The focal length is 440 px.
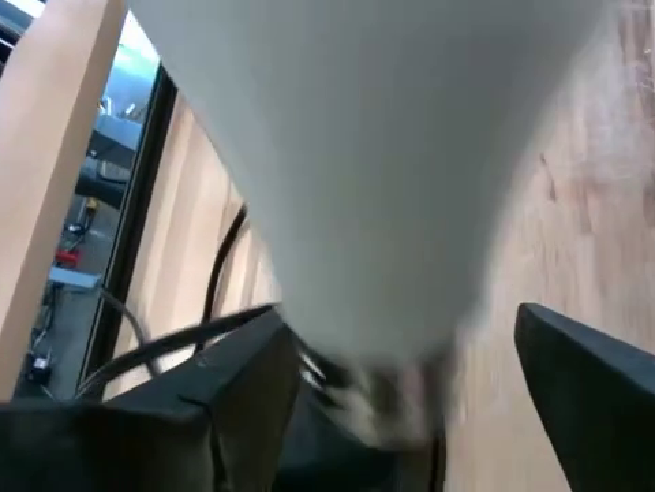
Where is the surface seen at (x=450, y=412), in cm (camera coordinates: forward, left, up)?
(19.2, -5.5, -7.4)

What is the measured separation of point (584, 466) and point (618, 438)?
0.014 metres

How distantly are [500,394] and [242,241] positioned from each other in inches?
8.76

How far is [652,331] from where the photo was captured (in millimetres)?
150

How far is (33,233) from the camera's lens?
1.617 feet

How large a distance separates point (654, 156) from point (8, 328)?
1.793 feet

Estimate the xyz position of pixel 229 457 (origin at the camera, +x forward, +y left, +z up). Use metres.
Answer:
(0.067, 0.015, -0.032)

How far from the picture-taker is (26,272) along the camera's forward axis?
1.570ft

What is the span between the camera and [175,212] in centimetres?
43.3

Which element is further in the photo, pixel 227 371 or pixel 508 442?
pixel 508 442

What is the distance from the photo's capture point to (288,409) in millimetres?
96

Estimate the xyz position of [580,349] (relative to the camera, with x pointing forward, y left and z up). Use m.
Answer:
(0.078, -0.047, -0.019)

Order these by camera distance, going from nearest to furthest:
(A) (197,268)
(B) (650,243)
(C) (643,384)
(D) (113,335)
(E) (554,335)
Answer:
(C) (643,384)
(E) (554,335)
(B) (650,243)
(A) (197,268)
(D) (113,335)

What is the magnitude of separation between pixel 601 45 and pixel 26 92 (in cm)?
89.8

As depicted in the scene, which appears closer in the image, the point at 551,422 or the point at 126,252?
the point at 551,422

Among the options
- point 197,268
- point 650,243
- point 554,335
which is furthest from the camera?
point 197,268

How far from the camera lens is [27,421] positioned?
38 millimetres

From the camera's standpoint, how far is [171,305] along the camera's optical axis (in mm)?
384

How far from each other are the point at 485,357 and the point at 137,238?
0.384 metres

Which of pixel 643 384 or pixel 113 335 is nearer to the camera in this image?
pixel 643 384

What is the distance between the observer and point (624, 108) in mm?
180

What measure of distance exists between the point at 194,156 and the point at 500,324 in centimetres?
35.1

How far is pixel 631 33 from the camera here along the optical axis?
0.615ft
